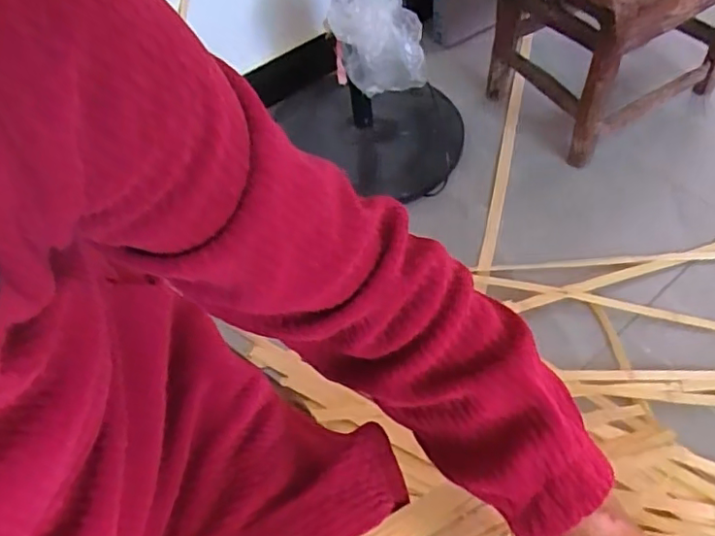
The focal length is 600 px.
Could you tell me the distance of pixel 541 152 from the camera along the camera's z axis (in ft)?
3.788

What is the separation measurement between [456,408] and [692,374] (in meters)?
0.646

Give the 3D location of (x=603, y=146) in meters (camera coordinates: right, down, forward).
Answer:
(0.460, -0.228, 1.084)

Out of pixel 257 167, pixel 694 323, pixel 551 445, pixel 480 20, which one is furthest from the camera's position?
pixel 480 20

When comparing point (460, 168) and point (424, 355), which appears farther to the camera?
point (460, 168)

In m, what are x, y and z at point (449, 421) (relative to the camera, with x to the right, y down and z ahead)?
(0.051, 0.085, 0.333)

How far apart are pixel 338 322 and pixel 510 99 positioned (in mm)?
974

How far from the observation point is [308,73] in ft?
3.958

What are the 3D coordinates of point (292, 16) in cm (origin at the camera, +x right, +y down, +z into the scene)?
(-11.7, -45.4, 106.9)

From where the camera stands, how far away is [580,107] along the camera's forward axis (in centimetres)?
99.5

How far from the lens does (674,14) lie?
2.992 feet

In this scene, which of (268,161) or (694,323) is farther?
(694,323)

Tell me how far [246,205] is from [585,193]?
0.986 metres

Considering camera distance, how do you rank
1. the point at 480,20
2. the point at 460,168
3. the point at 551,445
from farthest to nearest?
the point at 480,20
the point at 460,168
the point at 551,445

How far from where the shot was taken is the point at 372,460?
37.8cm

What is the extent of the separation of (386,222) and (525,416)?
0.126 metres

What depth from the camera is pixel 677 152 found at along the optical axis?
106.6 cm

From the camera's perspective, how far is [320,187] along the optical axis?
0.276m

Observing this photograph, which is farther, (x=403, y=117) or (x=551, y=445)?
(x=403, y=117)

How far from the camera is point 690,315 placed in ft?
2.881

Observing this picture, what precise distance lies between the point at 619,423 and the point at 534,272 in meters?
0.261

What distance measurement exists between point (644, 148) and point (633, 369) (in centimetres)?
48.8

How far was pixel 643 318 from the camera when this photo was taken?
87.5cm
